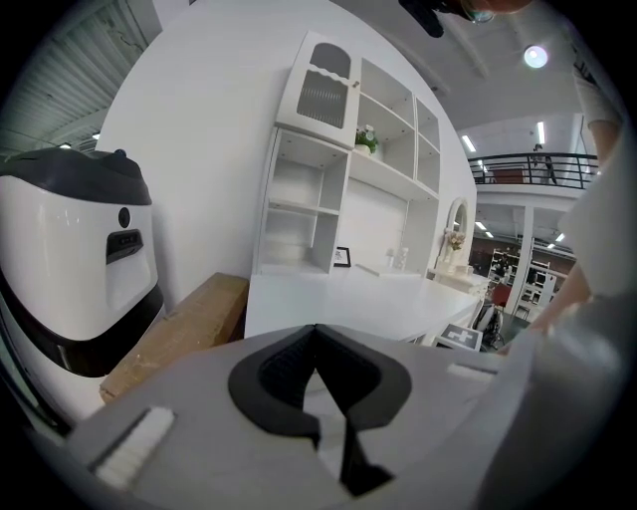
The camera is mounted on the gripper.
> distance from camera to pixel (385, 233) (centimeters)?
97.2 cm
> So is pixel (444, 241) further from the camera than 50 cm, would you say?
Yes
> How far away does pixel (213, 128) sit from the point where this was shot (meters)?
0.496 m
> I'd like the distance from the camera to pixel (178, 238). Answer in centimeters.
55.9 cm
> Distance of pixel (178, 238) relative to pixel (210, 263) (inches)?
7.7 in
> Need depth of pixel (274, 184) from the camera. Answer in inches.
26.1 in
